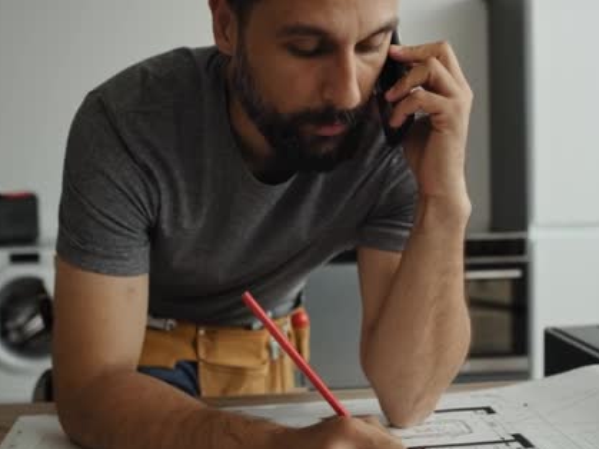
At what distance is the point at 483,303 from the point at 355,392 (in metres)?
2.16

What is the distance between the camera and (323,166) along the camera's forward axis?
87cm

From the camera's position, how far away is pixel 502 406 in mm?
723

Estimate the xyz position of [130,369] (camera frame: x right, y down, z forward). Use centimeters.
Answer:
(-20, 17, 78)

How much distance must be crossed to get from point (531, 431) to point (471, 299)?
7.45 ft

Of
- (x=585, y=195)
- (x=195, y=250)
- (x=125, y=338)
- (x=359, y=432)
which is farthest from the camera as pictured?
(x=585, y=195)

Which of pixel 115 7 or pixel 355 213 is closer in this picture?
pixel 355 213

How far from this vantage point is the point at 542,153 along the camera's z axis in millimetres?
2868

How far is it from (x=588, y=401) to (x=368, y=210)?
0.42 metres

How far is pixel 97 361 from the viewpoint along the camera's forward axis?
0.76 m

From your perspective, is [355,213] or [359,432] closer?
[359,432]

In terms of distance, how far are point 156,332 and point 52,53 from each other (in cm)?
275

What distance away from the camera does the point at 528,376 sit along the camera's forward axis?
2.94 meters

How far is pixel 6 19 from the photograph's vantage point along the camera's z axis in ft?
11.1

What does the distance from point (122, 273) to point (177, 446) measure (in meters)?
0.24

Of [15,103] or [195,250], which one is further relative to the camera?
[15,103]

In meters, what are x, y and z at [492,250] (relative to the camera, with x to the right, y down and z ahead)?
(0.84, 0.11, 2.87)

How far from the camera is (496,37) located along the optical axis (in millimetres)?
3334

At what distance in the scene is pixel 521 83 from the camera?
117 inches

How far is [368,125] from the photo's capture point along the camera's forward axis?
926 mm

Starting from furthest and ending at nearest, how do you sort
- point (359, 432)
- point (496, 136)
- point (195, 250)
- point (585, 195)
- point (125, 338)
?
point (496, 136), point (585, 195), point (195, 250), point (125, 338), point (359, 432)

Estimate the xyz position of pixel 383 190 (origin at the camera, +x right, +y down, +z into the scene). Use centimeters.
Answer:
(12, -5, 98)

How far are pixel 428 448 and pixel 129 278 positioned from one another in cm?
40
